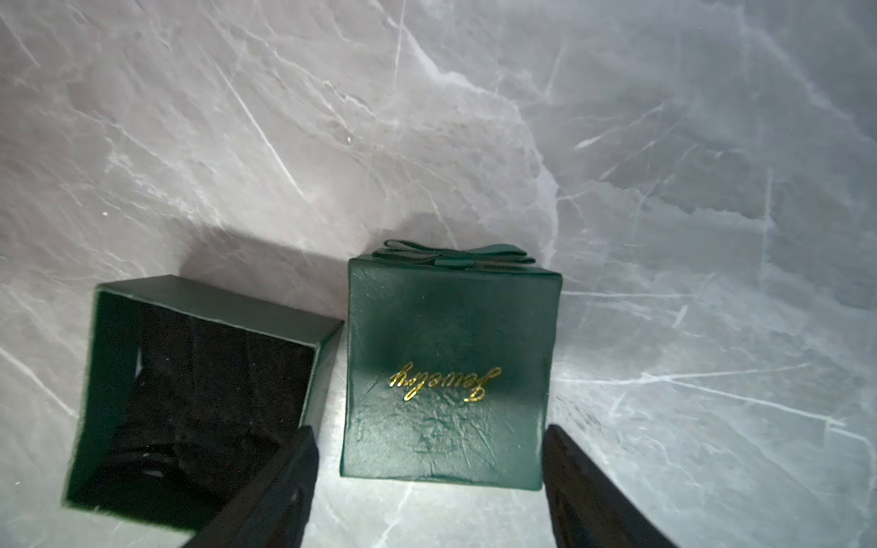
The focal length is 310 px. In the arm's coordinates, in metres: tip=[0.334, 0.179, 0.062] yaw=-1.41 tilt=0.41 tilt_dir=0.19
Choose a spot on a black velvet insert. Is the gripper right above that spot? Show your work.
Black velvet insert: pixel (220, 387)
Spot straight below the gripper: (431, 395)
Gap right in the picture ≈ -0.090 m
Gap up in the picture ≈ 0.000 m
Picture right, in the arm's axes = (cos(yaw), sin(yaw)) = (cos(-1.41), sin(-1.41)) = (0.160, -0.987)
Picture up, in the arm's axes = (-sin(yaw), cos(yaw)) = (0.987, 0.160)
Move = gap right × picture right + gap up × picture up = -0.090 × (0.160, -0.987) + 0.000 × (0.987, 0.160) = (-0.014, 0.089) m
Goal = tip + move = (0.334, 0.179) + (-0.014, 0.089) = (0.320, 0.268) m
Distance to move = √((-0.014)² + 0.089²) = 0.090 m
Lined up (within 0.02 m)? 0.090 ≥ 0.02, so no
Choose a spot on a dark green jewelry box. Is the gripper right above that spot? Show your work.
Dark green jewelry box: pixel (452, 316)
Spot straight below the gripper: (431, 395)
Gap right in the picture ≈ 0.008 m
Gap up in the picture ≈ 0.031 m
Picture right, in the arm's axes = (cos(yaw), sin(yaw)) = (cos(-1.41), sin(-1.41)) = (0.160, -0.987)
Picture up, in the arm's axes = (-sin(yaw), cos(yaw)) = (0.987, 0.160)
Move = gap right × picture right + gap up × picture up = 0.008 × (0.160, -0.987) + 0.031 × (0.987, 0.160) = (0.032, -0.003) m
Goal = tip + move = (0.334, 0.179) + (0.032, -0.003) = (0.366, 0.176) m
Distance to move = √(0.032² + (-0.003)²) = 0.032 m
Lined up (within 0.02 m)? 0.032 ≥ 0.02, so no
